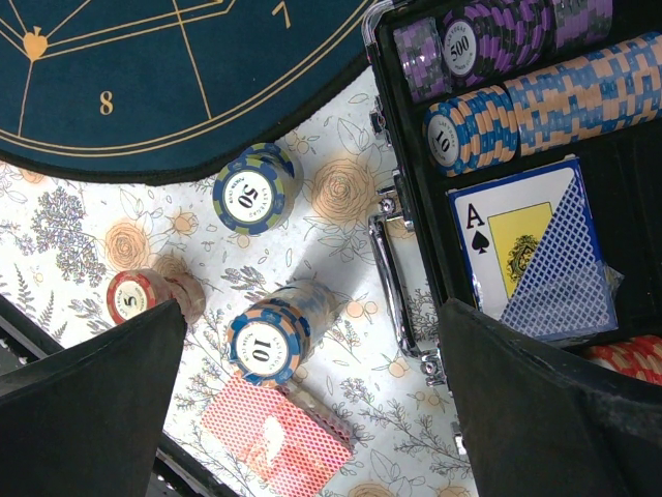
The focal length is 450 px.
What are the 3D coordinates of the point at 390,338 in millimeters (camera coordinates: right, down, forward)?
(38, 58, 293)

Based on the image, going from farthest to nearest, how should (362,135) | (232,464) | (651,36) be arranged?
1. (232,464)
2. (362,135)
3. (651,36)

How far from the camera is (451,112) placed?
0.755 feet

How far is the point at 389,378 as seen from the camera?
29.6 centimetres

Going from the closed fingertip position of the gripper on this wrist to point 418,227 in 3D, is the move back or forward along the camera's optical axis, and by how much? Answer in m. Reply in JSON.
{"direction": "forward", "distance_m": 0.091}

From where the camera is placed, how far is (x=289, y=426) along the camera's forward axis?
29.3 cm

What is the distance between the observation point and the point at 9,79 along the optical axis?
0.336m

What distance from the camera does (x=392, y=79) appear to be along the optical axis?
237 mm

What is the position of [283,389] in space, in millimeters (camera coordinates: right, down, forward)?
(-32, 94, 296)

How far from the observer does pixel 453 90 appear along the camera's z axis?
0.814 ft

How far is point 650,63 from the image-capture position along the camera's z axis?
0.202 meters

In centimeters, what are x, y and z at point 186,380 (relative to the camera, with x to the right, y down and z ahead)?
(-11.0, 10.0, 33.4)

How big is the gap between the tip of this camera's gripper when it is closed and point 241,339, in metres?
0.089

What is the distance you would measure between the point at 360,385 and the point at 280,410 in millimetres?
55

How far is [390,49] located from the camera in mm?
235

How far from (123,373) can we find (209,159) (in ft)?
0.736

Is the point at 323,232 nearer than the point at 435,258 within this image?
No

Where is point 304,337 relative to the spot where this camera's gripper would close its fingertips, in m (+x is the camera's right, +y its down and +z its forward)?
(-0.007, 0.025, 0.079)

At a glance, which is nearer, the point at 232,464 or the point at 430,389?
the point at 430,389

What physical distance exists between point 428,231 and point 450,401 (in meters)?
0.119

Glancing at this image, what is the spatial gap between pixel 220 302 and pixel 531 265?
20.4cm

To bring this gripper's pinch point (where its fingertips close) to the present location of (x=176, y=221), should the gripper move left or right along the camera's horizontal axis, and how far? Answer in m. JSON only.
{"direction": "left", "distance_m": 0.105}

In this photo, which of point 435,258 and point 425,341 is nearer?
point 435,258

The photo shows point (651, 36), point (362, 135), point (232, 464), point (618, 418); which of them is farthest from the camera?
point (232, 464)

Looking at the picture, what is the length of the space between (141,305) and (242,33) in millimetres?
187

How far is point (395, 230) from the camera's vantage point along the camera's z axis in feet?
0.928

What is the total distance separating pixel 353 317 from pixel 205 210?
0.128 metres
